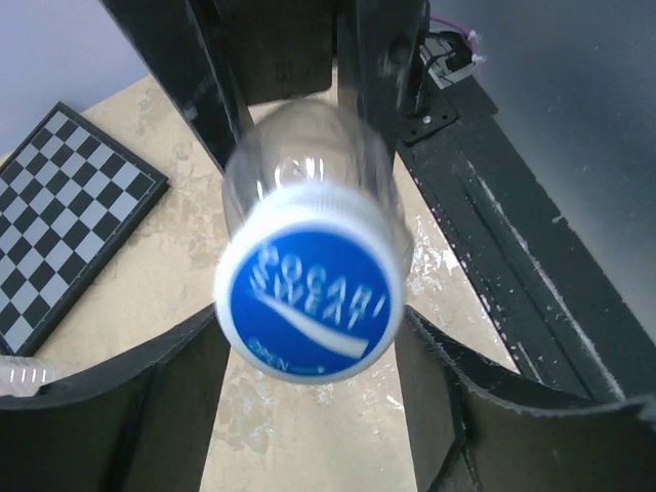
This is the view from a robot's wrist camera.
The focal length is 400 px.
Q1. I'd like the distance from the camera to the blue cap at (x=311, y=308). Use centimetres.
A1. 5.8

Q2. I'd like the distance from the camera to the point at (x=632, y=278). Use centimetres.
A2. 36.5

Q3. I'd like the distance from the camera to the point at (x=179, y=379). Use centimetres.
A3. 9.8

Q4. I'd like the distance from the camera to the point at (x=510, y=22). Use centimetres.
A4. 49.9

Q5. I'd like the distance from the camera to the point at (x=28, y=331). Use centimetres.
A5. 52.0

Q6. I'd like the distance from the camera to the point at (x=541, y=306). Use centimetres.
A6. 37.9

